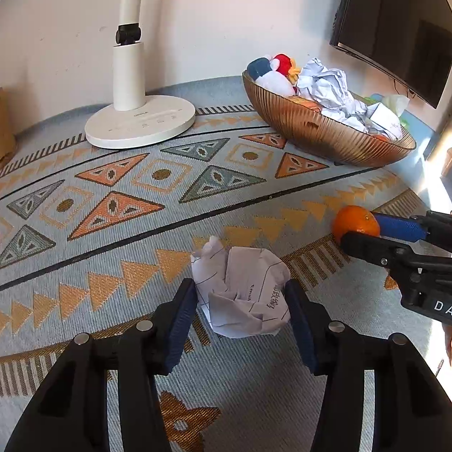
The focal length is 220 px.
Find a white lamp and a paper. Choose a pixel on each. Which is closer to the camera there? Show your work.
White lamp: pixel (138, 120), depth ≈ 23.7 cm
Paper: pixel (240, 284), depth ≈ 11.1 cm
Depths: 11.1 < 23.7
Closer to the camera: paper
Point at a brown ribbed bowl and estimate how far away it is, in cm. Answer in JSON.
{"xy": [312, 131], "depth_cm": 19.8}
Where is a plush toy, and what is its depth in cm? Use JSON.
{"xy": [260, 70], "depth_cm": 25.1}
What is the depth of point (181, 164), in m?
0.214
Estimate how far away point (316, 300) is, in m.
0.140
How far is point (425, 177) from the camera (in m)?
0.335
